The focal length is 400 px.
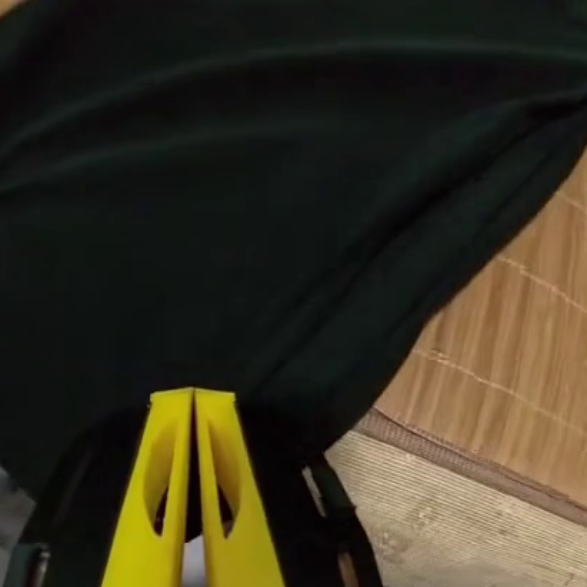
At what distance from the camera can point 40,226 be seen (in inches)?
6.76

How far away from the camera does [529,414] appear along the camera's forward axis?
0.589 feet

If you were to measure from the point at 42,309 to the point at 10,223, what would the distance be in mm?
53

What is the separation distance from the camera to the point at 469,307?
190 millimetres

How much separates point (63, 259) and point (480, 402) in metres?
0.207

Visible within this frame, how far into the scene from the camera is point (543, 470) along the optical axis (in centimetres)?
17.3

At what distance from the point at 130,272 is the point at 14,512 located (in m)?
0.633

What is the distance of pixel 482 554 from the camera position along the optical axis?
6.38 inches

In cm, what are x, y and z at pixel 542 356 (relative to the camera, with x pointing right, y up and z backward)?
(13.0, -2.3, -19.0)

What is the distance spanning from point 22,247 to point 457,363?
0.217 meters

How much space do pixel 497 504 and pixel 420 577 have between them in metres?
0.055

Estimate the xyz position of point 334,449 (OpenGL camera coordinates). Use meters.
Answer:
(0.020, -0.066, -0.166)

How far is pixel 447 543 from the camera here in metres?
0.162

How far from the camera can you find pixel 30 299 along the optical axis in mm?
164

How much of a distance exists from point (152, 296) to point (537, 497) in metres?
0.212

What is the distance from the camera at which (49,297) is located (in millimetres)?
164

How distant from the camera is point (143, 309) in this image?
16.5cm

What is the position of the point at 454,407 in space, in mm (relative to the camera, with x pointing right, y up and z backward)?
(76, -48, -175)
